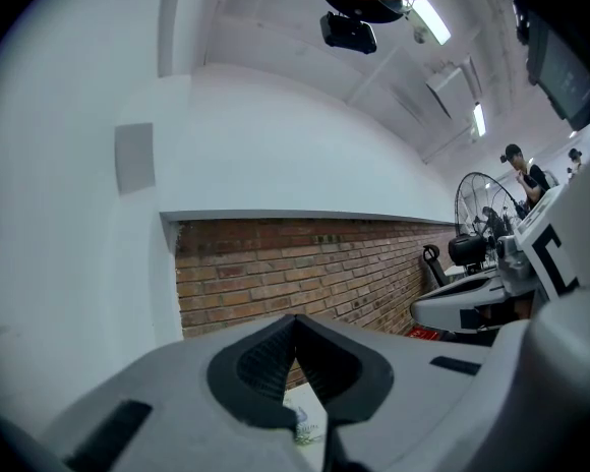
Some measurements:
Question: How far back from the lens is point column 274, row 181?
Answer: 69.8 centimeters

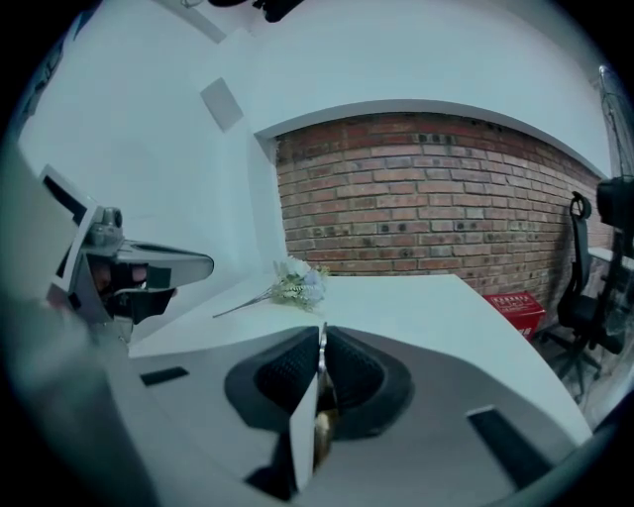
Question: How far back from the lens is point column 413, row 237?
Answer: 61.4 centimeters

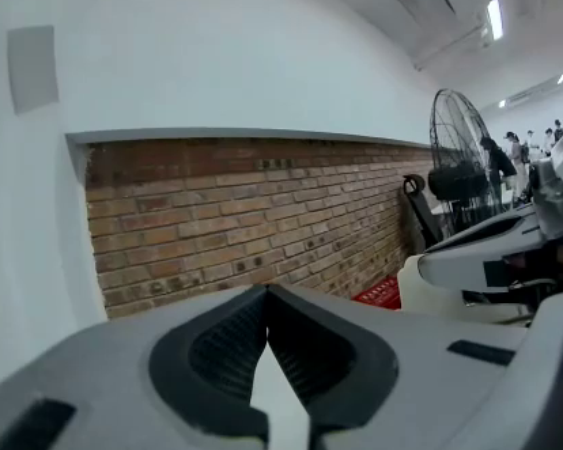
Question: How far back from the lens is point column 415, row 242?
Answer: 164.8 centimeters

